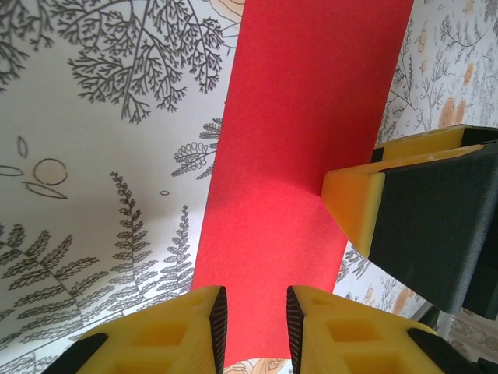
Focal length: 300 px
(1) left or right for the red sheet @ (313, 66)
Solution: right
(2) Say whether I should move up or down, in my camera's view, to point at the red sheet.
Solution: up
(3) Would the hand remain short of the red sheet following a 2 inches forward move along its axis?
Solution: yep
